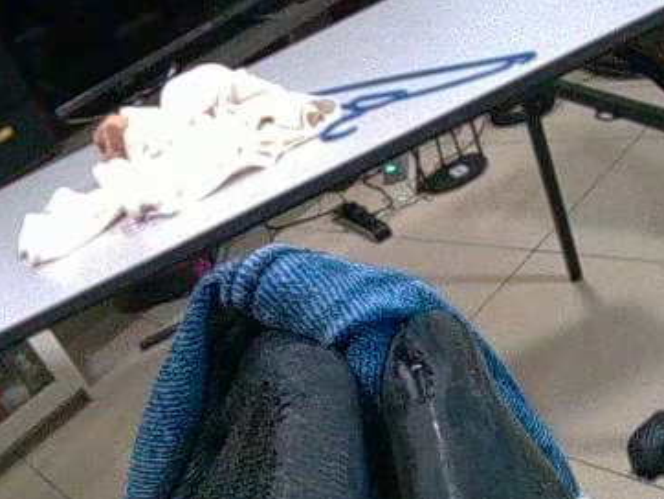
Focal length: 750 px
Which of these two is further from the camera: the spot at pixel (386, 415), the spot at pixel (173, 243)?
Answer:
It's the spot at pixel (173, 243).
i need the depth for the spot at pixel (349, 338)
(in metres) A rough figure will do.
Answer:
It's 0.08 m away.
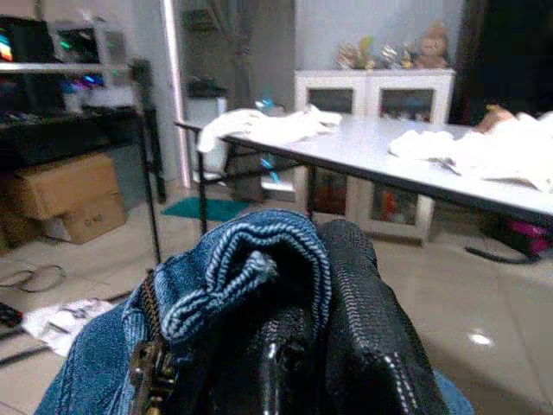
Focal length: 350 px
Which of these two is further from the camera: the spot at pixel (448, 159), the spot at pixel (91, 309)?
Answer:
It's the spot at pixel (91, 309).
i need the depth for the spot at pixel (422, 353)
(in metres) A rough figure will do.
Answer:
It's 0.06 m away.
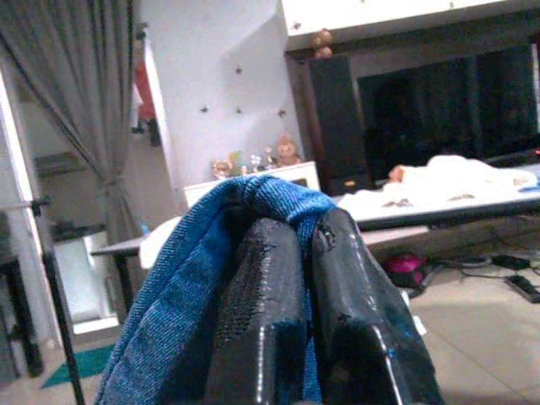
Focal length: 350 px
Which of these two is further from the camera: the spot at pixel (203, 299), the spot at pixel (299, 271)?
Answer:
It's the spot at pixel (203, 299).
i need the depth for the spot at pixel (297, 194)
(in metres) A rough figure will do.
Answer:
It's 0.09 m away.
